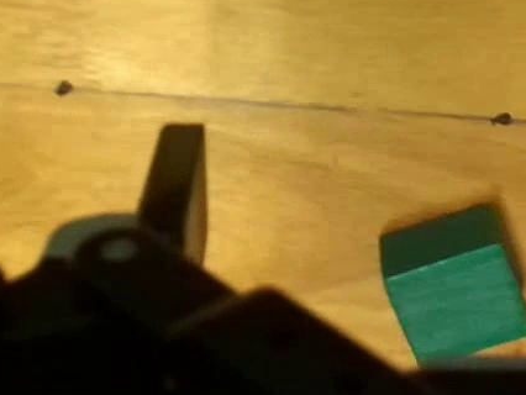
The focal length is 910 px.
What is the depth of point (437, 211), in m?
0.334
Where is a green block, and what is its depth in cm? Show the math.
Position in the image: (462, 291)
Edge pixels: (390, 302), (520, 265)
Apparent span = √((520 − 390)² + (302 − 265)²) = 135 px
Real span ≈ 4.7 cm
Depth = focal length × real span ÷ apparent span = 910 × 4.7 ÷ 135 = 31.7 cm
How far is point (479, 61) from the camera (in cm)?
31.5
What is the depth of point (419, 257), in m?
0.322
